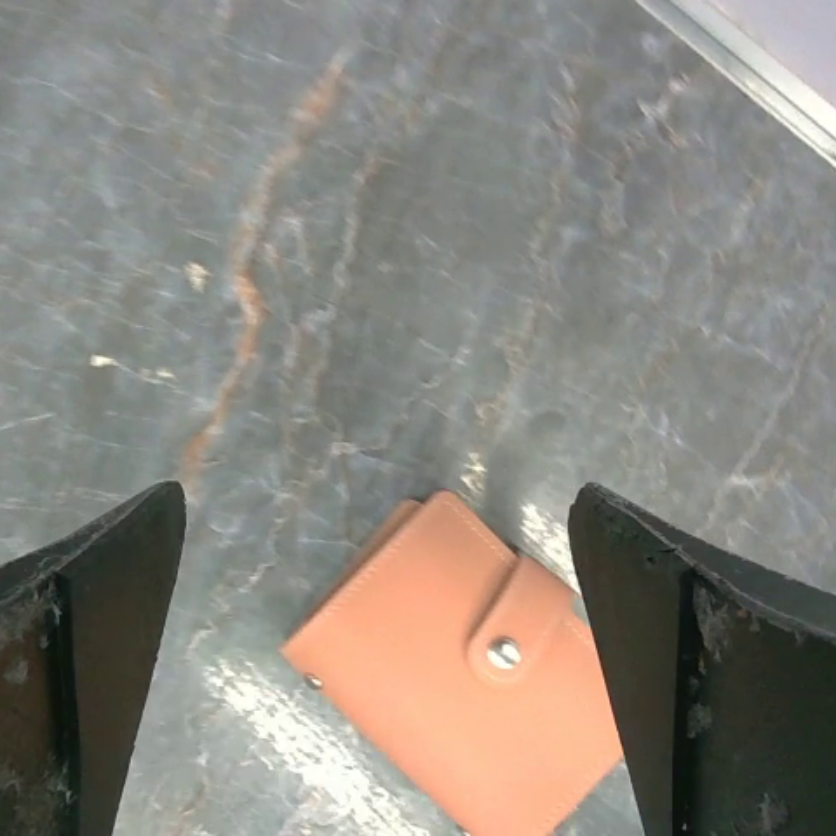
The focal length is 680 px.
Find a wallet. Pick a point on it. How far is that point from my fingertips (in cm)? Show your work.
Where the fingertips would meet: pixel (373, 501), depth ≈ 14.9 cm
Wallet: pixel (450, 645), depth ≈ 22.7 cm
Forward = object depth − fingertip depth = 22.7 − 14.9 = 7.8 cm
Right of the fingertips ≈ 2.4 cm
Down from the fingertips ≈ 5.7 cm
Total distance = √(forward² + right² + down²) = √(7.8² + 2.4² + 5.7²) = 10.0 cm
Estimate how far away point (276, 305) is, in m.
0.253
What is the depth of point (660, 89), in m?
0.249
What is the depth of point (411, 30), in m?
0.255
